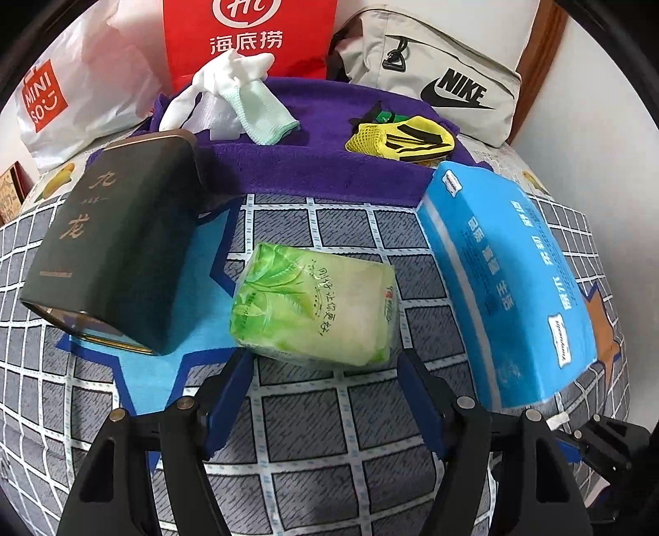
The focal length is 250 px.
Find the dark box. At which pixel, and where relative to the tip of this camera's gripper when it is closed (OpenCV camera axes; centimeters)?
(111,248), offset (-8.5, -5.0, -5.7)

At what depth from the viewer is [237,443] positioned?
9.8 centimetres

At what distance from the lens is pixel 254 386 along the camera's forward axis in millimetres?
114

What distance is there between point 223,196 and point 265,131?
0.058 meters

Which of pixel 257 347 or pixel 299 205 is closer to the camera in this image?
pixel 257 347

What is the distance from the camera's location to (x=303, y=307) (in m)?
0.112

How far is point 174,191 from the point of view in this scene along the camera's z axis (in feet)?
0.363

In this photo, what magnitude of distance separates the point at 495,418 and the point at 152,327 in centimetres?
15.0

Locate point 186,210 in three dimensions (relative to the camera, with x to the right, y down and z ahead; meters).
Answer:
(-0.084, -0.046, 0.132)

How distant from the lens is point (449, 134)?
0.199 metres

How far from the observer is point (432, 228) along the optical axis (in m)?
0.169

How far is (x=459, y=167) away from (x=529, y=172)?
1.229ft

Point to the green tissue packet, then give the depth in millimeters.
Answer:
[313, 301], 114 millimeters

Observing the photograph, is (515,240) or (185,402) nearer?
(185,402)

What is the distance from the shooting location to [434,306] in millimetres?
152

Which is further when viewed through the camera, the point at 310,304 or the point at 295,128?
the point at 295,128

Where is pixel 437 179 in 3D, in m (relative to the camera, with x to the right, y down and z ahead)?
(0.077, -0.073, 0.151)

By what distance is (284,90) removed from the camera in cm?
25.6
